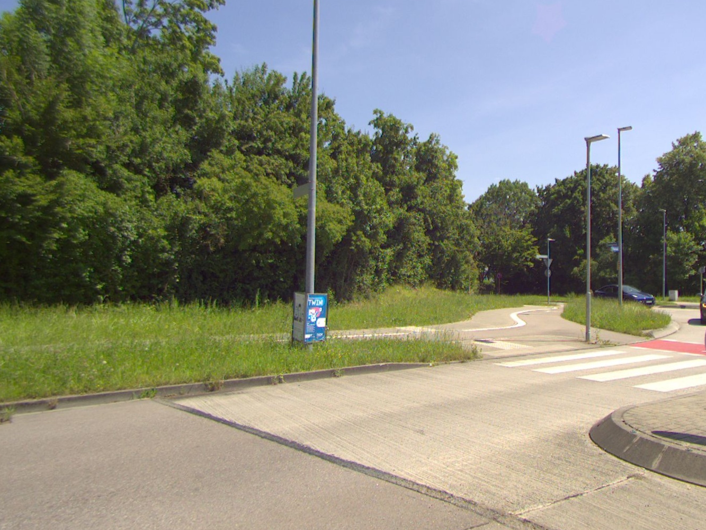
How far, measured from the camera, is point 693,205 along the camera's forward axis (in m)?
54.5

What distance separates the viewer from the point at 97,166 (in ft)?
63.2

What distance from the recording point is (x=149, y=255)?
17681 mm

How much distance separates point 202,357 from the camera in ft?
28.6

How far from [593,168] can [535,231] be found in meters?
12.4

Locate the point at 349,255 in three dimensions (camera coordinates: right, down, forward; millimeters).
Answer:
(-111, -411, 22741)

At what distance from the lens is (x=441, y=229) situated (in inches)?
1205

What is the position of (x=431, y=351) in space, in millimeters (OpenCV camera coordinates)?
(1574, 1648, 10176)

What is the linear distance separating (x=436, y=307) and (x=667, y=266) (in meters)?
43.8

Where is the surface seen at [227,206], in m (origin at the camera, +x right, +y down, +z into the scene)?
(-4.40, -1.97, 19.09)

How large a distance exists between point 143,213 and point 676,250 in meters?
52.4

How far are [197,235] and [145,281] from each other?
2240mm

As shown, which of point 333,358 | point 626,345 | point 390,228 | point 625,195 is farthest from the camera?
point 625,195

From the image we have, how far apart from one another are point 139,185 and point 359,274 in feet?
31.1

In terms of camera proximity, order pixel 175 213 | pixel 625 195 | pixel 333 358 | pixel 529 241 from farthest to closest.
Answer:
pixel 529 241 → pixel 625 195 → pixel 175 213 → pixel 333 358

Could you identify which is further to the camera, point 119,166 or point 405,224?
point 405,224

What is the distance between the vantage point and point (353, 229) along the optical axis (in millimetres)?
20913

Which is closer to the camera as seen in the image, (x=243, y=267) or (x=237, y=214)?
(x=237, y=214)

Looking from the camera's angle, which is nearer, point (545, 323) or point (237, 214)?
point (545, 323)

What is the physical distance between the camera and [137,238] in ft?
62.1

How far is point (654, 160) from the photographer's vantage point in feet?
198

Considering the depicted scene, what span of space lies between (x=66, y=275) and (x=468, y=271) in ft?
79.9

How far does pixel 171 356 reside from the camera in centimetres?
866
